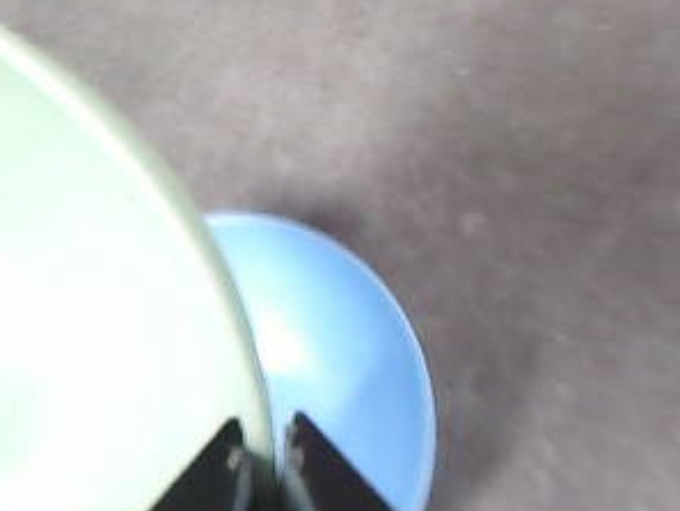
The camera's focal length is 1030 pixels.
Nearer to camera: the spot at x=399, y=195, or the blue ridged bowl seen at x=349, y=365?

The blue ridged bowl seen at x=349, y=365

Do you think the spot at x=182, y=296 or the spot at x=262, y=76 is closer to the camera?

The spot at x=182, y=296

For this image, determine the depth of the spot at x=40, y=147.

0.158 m

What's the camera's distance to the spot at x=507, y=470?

0.343 m

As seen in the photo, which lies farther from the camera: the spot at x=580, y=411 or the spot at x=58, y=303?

The spot at x=580, y=411

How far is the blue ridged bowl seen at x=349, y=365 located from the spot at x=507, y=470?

0.066 m

